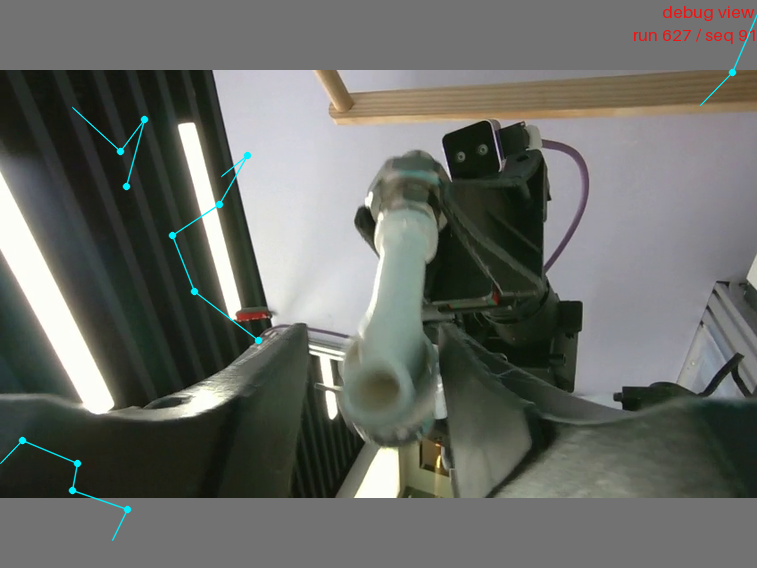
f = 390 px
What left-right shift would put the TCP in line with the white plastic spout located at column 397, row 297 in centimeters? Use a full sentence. Lining my fingers up with the white plastic spout located at column 397, row 297 takes a sideways move of 1 cm right.
